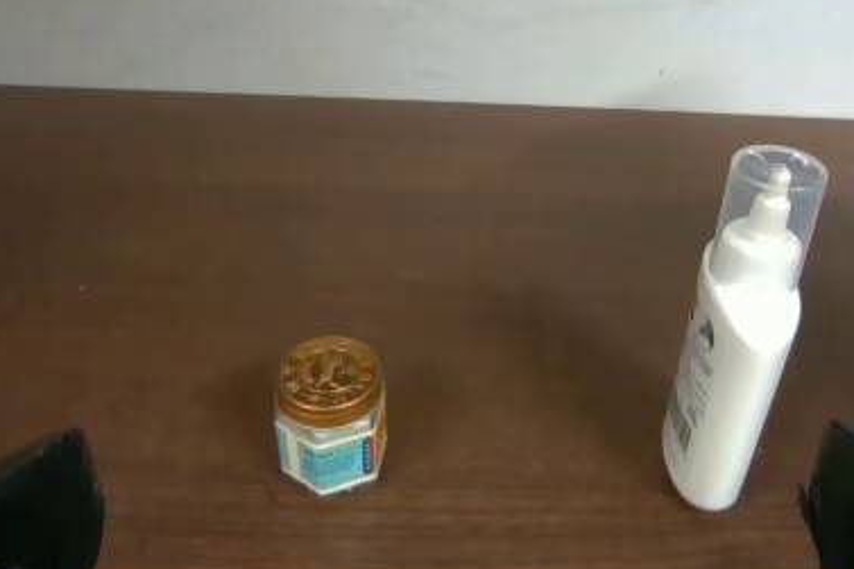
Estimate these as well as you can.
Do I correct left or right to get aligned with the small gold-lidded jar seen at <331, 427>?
left

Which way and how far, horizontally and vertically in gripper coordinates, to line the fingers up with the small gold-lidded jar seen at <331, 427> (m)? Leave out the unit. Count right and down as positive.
[-0.047, 0.118]

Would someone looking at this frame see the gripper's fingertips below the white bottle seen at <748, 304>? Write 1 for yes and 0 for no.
1

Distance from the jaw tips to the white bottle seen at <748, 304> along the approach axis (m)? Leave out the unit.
0.129

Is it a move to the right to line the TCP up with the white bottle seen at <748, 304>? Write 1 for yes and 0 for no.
1

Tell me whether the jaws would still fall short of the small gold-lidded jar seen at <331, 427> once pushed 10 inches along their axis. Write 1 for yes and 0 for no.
0

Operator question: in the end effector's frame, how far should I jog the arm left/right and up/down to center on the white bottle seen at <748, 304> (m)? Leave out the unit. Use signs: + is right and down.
[0.093, 0.062]

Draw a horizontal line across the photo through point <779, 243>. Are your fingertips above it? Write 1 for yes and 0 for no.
0

